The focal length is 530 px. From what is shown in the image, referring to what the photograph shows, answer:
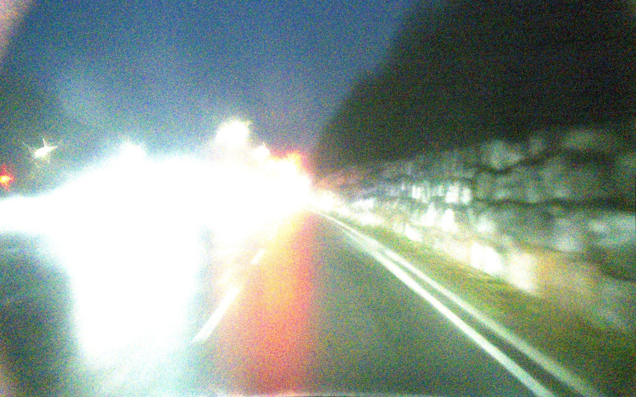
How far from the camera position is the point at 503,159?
9514 millimetres

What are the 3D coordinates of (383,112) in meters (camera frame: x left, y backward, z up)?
(-4.17, -36.79, 5.39)

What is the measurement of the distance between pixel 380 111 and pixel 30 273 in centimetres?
2956

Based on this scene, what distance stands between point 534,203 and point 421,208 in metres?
7.44

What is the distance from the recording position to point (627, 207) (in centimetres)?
573

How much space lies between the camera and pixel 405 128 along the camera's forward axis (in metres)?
30.9

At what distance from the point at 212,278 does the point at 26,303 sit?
2978 mm

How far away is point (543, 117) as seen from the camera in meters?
16.5

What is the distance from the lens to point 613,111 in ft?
42.9

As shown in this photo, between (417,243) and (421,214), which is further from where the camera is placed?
(421,214)

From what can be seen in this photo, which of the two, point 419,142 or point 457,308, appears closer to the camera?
point 457,308

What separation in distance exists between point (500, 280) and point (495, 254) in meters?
0.64

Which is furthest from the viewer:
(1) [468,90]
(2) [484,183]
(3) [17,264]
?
(1) [468,90]

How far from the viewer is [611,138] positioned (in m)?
6.11

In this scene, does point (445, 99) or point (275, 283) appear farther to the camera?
point (445, 99)

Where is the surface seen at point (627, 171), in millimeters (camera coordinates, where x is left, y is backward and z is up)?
(-3280, -5766, 241)

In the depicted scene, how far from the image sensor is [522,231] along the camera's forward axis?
8.50 m

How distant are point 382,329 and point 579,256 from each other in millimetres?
2683

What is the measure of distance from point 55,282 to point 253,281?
10.6ft

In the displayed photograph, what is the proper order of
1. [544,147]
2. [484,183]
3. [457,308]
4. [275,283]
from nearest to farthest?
[457,308] → [544,147] → [275,283] → [484,183]

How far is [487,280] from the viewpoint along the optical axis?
869 cm

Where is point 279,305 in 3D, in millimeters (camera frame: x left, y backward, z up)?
(606, -7351, -1440)

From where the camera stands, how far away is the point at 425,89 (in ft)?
98.6
